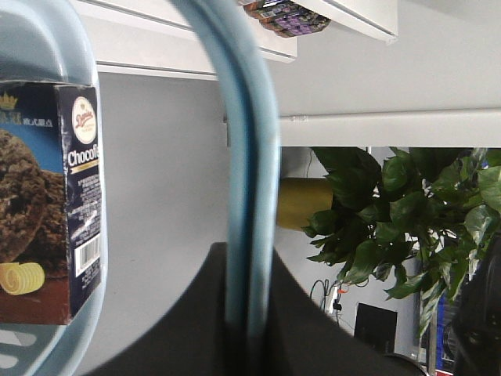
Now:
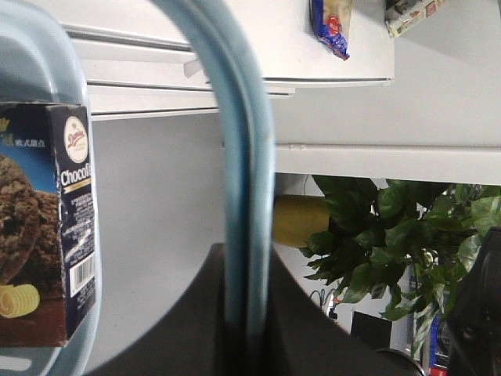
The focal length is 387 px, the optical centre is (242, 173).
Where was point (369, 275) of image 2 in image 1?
[373, 253]
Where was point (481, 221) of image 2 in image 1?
[487, 191]
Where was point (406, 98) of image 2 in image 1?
[410, 62]
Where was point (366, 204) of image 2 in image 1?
[370, 182]
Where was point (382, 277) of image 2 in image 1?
[387, 256]
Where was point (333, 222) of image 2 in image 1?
[337, 201]
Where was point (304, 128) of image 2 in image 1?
[306, 98]
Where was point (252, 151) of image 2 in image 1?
moved
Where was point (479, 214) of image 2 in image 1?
[486, 184]
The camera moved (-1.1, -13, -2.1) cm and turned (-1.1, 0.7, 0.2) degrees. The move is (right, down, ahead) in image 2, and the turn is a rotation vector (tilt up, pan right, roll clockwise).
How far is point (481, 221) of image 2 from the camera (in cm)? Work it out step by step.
Same point in image 1: (487, 191)
Lens distortion: small
With the camera's turn undone = (487, 191) rotated by (1.1, -0.7, -0.2) degrees = (480, 183)
Parallax in y = 183 - 221 = -38 px
Pixels from centre = 183 - 173 = 10 px
Depth = (focal length * move down - pixels from centre * move ahead) / parallax = (387 * (-13) - 10 * (-2.1)) / (-38) = (-5031 - (-21)) / (-38) = -5010 / (-38) = 131.8 cm
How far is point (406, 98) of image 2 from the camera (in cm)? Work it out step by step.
Same point in image 1: (410, 62)
Lens distortion: small
With the camera's turn undone = (410, 62) rotated by (1.1, -0.7, -0.2) degrees = (405, 54)
Parallax in y = 54 - 98 = -44 px
Pixels from centre = 54 - 173 = -119 px
Depth = (focal length * move down - pixels from centre * move ahead) / parallax = (387 * (-13) - (-119) * (-2.1)) / (-44) = (-5031 - 249.9) / (-44) = -5280.9 / (-44) = 120.0 cm
